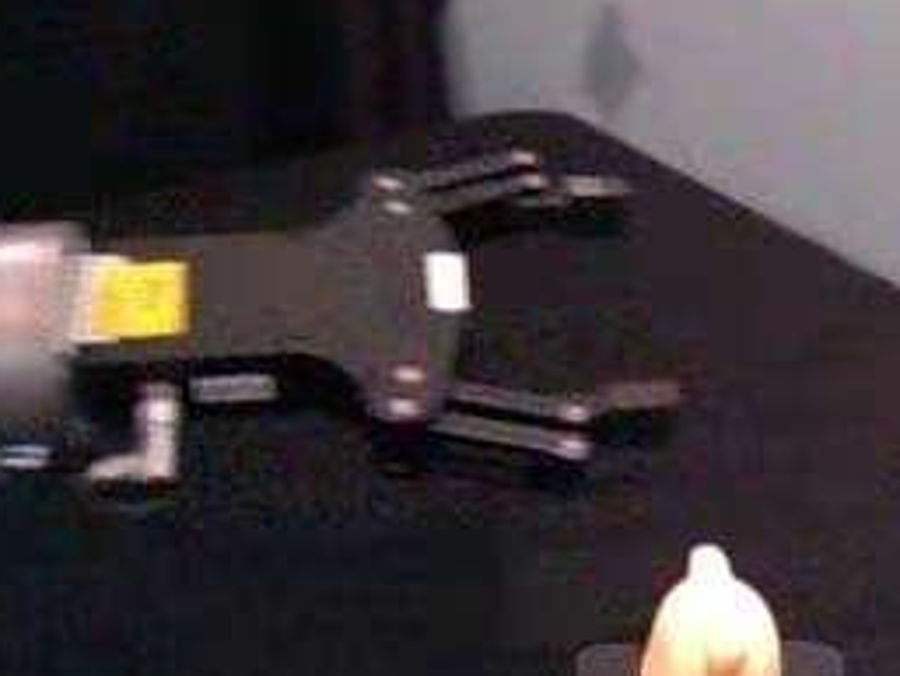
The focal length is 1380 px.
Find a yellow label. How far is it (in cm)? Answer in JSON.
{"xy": [141, 302], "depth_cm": 34.5}
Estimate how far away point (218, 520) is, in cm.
49.1
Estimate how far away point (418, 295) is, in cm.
35.6
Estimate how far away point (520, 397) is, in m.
0.340
